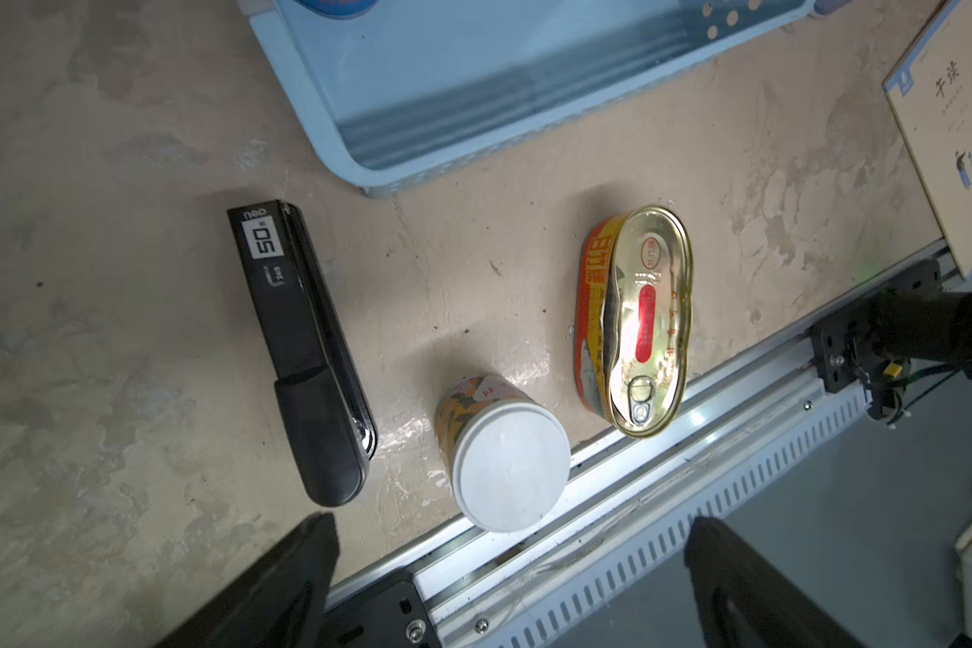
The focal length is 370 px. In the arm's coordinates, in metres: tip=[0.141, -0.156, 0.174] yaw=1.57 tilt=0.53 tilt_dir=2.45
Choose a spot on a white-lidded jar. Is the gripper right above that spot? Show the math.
White-lidded jar: pixel (505, 442)
Where the gripper would land: (431, 390)
Offset right in the picture ≈ 0.026 m
Offset up in the picture ≈ -0.011 m
Picture right, in the arm's axes = (cos(yaw), sin(yaw)) = (cos(1.57), sin(1.57)) = (0.001, 1.000)
Picture up, in the arm's axes = (-sin(yaw), cos(yaw)) = (-1.000, 0.001)
Move = offset right · picture right + offset up · picture up = 0.026 · (0.001, 1.000) + (-0.011) · (-1.000, 0.001) = (0.011, 0.026) m
Target = tip + move = (0.141, -0.156) + (0.011, 0.026) = (0.152, -0.130) m
Distance to move = √(0.011² + 0.026²) = 0.028 m
Lined up (within 0.02 m)? 0.028 ≥ 0.02, so no
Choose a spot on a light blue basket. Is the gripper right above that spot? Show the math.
Light blue basket: pixel (423, 84)
Where the gripper would land: (431, 390)
Offset right in the picture ≈ -0.002 m
Offset up in the picture ≈ 0.178 m
Picture right, in the arm's axes = (cos(yaw), sin(yaw)) = (cos(1.57), sin(1.57)) = (0.001, 1.000)
Picture up, in the arm's axes = (-sin(yaw), cos(yaw)) = (-1.000, 0.001)
Move = offset right · picture right + offset up · picture up = -0.002 · (0.001, 1.000) + 0.178 · (-1.000, 0.001) = (-0.178, -0.002) m
Target = tip + move = (0.141, -0.156) + (-0.178, -0.002) = (-0.037, -0.158) m
Distance to move = √((-0.178)² + (-0.002)²) = 0.178 m
Lined up (within 0.02 m)? 0.178 ≥ 0.02, so no
